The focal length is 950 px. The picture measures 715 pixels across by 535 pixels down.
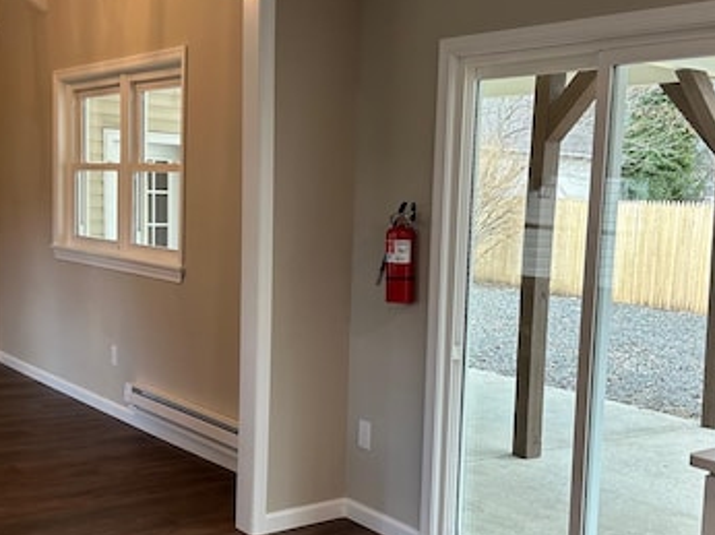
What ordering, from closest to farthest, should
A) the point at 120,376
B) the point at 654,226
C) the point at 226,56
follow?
1. the point at 654,226
2. the point at 226,56
3. the point at 120,376

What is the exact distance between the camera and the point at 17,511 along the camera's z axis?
4407 mm

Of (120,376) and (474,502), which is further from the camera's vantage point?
(120,376)

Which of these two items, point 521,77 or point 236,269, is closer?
point 521,77

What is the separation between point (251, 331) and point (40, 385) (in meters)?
3.51

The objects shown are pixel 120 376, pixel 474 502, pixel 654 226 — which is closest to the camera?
pixel 654 226

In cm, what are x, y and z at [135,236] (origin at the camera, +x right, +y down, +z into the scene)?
(-138, -19, 609)

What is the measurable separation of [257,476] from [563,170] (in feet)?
6.09

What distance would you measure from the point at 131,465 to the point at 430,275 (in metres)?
2.22

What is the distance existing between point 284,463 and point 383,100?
64.8 inches

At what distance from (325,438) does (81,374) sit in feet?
9.47

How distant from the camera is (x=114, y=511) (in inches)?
174

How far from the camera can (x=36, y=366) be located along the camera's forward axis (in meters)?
7.31

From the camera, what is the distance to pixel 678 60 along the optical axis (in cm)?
299

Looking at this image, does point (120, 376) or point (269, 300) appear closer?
point (269, 300)

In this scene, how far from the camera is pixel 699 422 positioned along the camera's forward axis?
2959mm

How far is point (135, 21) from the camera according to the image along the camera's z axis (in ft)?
19.2

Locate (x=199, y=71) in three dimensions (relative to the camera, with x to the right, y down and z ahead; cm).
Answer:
(-84, -105, 525)

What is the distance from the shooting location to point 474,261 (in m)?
3.82

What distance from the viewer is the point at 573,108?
339 cm

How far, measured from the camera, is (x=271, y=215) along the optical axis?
4.08 metres

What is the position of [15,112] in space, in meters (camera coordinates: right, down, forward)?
(-2.58, -1.17, 7.49)

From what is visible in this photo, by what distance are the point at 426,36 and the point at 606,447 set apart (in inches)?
70.6
